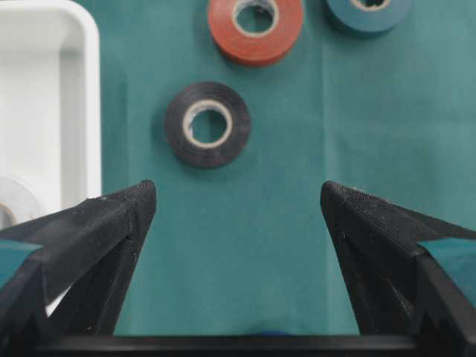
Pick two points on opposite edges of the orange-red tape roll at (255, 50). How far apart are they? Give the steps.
Real size ≈ 6.9 cm
Edge pixels: (211, 33), (299, 33)
Size in pixels = 299 - 211 = 88 px
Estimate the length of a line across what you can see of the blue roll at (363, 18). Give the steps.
Real size ≈ 5.6 cm
Edge pixels: (332, 18), (403, 18)
Size in pixels = 403 - 332 = 71 px
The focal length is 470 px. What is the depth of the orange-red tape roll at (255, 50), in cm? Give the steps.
Depth = focal length × real size / size in pixels = 470 × 6.9 / 88 = 36.9 cm
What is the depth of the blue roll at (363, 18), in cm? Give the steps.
Depth = focal length × real size / size in pixels = 470 × 5.6 / 71 = 37.1 cm
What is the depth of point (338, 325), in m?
0.372
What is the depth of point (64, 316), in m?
0.124
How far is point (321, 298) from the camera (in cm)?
37.3
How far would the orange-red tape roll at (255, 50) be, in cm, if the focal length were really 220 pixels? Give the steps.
Depth = focal length × real size / size in pixels = 220 × 6.9 / 88 = 17.2 cm
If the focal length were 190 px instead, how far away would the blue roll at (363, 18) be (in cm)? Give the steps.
Depth = focal length × real size / size in pixels = 190 × 5.6 / 71 = 15.0 cm
